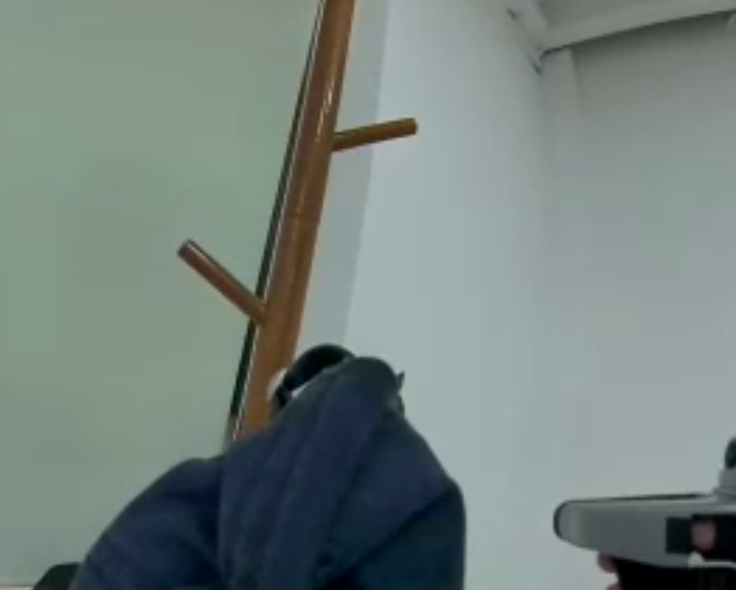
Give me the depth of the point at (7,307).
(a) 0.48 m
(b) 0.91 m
(a) 0.48 m
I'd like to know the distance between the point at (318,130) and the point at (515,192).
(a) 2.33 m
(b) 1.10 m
(b) 1.10 m
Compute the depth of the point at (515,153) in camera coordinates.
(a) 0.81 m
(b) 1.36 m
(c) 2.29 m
(b) 1.36 m
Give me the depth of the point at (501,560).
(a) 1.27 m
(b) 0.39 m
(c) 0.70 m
(a) 1.27 m
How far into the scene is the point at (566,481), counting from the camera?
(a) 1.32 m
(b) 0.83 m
(a) 1.32 m
